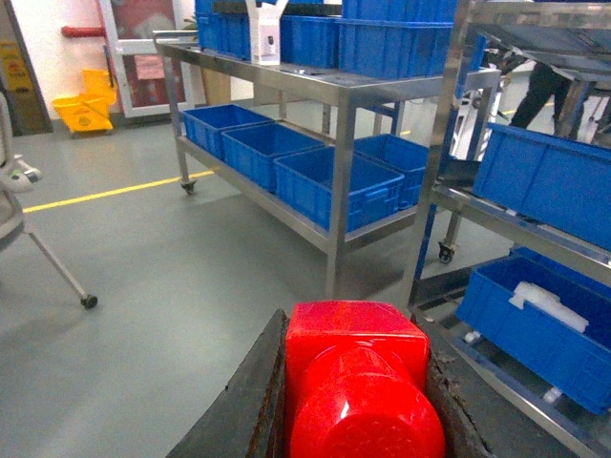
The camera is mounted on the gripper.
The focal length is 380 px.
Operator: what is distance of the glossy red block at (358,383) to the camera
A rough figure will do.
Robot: ~68 millimeters
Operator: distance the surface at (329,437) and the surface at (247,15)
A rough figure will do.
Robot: ~1746 millimeters
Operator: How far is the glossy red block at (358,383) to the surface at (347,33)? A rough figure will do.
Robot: ~1475 millimeters
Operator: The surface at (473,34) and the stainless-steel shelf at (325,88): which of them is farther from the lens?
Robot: the stainless-steel shelf at (325,88)
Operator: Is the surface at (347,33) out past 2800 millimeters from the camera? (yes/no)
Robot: no
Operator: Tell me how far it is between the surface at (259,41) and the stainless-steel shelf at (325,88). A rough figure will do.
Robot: ~530 millimeters
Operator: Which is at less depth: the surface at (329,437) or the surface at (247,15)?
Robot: the surface at (329,437)
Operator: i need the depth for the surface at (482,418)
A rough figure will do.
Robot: ~64 millimeters
